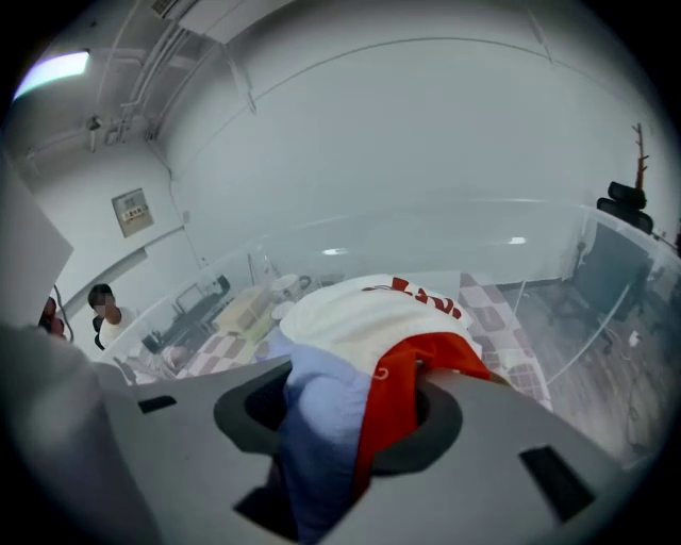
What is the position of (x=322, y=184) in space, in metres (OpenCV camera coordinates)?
(-0.131, -0.714, 1.152)

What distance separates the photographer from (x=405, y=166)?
93.8cm

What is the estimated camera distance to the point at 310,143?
0.998m

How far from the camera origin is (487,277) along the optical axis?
0.428 m

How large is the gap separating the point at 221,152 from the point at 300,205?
1066 millimetres

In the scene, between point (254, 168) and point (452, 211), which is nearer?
point (452, 211)

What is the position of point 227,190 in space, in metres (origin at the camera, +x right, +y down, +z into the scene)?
(-1.180, -0.904, 1.365)

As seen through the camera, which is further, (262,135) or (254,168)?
(254,168)

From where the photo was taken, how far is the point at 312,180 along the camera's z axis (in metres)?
1.152

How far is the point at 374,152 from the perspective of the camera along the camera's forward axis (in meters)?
0.942

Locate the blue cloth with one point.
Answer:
(320, 416)

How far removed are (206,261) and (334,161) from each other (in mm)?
2255

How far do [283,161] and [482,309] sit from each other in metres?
1.536

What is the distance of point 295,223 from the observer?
4.571ft

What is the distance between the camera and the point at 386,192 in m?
1.068

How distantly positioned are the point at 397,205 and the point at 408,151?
39.0cm

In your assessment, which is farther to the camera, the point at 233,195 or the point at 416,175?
the point at 233,195

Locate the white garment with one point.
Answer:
(362,314)

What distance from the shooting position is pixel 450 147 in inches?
30.55
